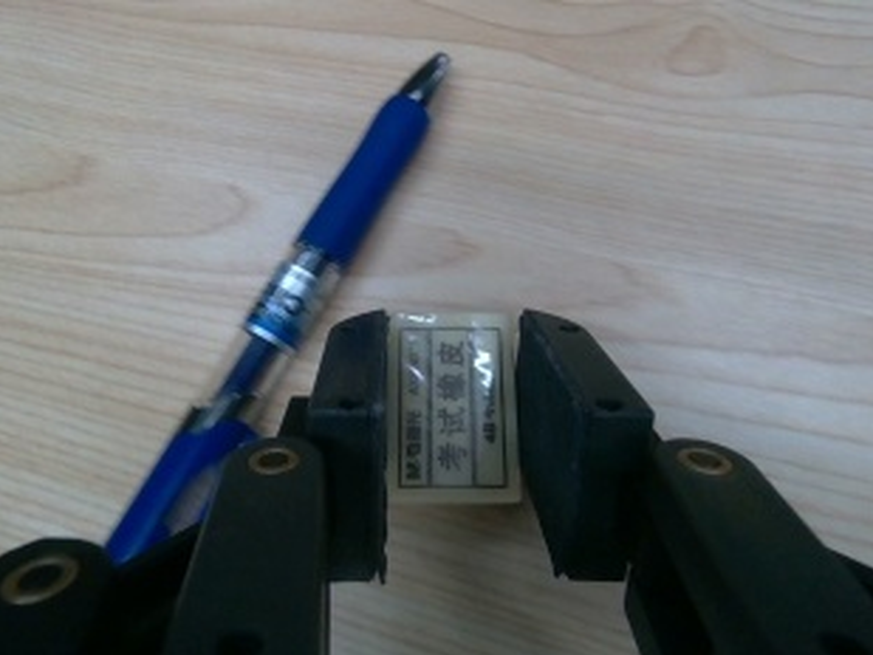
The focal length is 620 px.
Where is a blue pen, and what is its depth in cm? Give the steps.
Pixel: (165, 509)
Edges: (260, 295), (310, 327)
Size in the image = √((310 - 260)² + (327 - 295)²) = 59 px
True size ≈ 1.1 cm
Distance from the camera = focal length × true size / size in the image = 620 × 1.1 / 59 = 11.6 cm
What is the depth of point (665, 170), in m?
0.127
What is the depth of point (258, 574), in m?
0.055
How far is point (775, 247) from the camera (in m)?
0.119
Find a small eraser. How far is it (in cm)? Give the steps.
Pixel: (453, 393)
Edges: (453, 314), (453, 501)
Size in the image = 501 - 314 = 187 px
True size ≈ 2.9 cm
Distance from the camera = focal length × true size / size in the image = 620 × 2.9 / 187 = 9.6 cm
